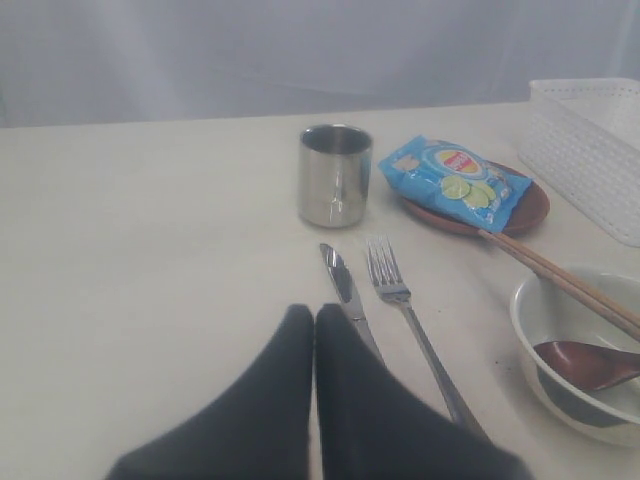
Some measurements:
Input: Tell me the distance from the viewpoint to the spot at column 633, row 343. Report lengths in inches. Round it. Digits only.
Output: 13
Input: Is the spot at column 104, row 394 nearer the camera than the spot at column 230, row 180, or is it the reverse?
Output: spot at column 104, row 394
Input: How far do you reckon the spot at column 633, row 343 is from the spot at column 104, row 394? Report lengths in inches. Round it. Digits only.
Output: 14
Input: Work out how far the spot at column 331, row 214 is from the camera's viewpoint. Report lengths in inches. Round it. Digits only.
Output: 18
Input: How far from the camera would you say the spot at column 128, row 37 is? Report lengths in inches. Round it. Digits only.
Output: 28
